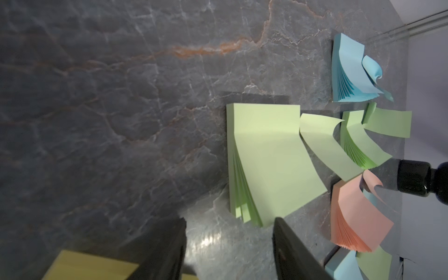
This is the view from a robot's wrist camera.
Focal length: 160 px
(1) From the point of view of a person staring straight into this camera, is the green page located at x=318, y=125 toward their left or right?
Solution: Left
(2) Suppose the photo is turned upside down. Does the thin light blue page located at x=341, y=266 end up nearer the bottom than the green page located at x=318, y=125?
Solution: No
(3) Sorting the thin light blue page located at x=341, y=266 and the green page located at x=318, y=125 by pixel row counted from the top, largest first, which ends up first in the list: the thin light blue page located at x=341, y=266 or the green page located at x=318, y=125?
Solution: The thin light blue page
(4) Cropping away the half of the image without the thin light blue page located at x=341, y=266, which half would be kept, left or right?
Solution: Right
